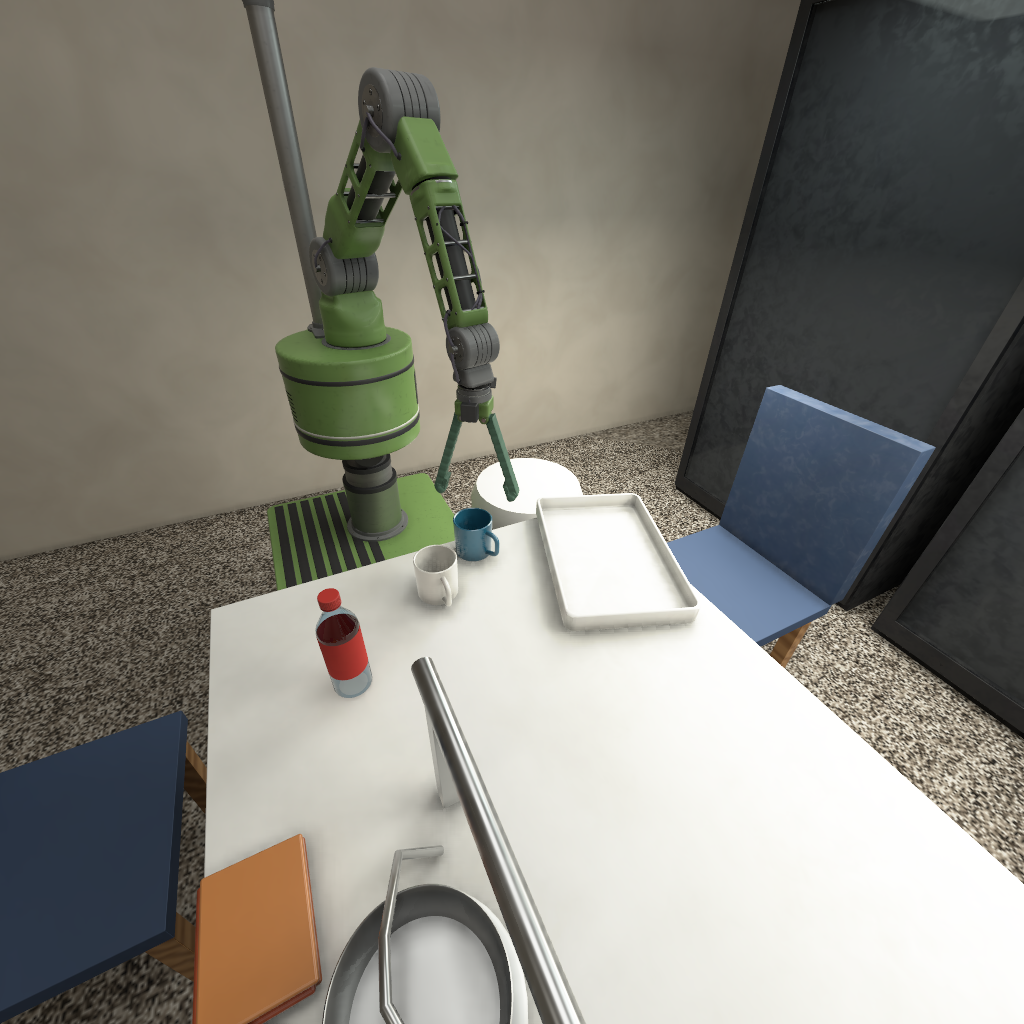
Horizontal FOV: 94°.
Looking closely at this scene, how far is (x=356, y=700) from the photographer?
0.816 m

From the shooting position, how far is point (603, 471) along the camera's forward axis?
2900 millimetres

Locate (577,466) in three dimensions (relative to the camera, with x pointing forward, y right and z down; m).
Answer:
(2.943, 0.407, -0.282)

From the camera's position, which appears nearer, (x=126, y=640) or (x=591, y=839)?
(x=591, y=839)

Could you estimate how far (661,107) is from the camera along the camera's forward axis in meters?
2.364

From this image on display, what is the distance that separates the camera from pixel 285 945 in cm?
54.1

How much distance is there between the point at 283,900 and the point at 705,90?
11.286ft

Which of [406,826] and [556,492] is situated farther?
[556,492]

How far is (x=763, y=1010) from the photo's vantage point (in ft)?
1.717

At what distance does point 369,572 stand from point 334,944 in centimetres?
64.6

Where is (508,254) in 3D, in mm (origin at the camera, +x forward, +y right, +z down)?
(2417, -18, -1313)

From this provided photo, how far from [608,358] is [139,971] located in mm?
3186

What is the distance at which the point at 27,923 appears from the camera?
31.16 inches

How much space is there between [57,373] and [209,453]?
59.7cm

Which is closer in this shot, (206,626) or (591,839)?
(591,839)

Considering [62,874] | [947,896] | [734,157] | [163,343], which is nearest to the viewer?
[947,896]

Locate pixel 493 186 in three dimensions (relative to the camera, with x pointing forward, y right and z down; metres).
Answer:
(2.219, -0.087, -1.524)

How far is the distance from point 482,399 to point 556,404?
7.312 ft

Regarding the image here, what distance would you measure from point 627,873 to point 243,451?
2413mm

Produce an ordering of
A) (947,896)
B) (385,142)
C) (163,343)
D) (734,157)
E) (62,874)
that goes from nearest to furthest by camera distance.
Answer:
(947,896) → (385,142) → (62,874) → (163,343) → (734,157)

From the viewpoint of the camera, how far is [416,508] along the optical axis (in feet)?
5.455

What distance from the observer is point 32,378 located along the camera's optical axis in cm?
186.0

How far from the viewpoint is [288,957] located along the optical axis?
20.97 inches
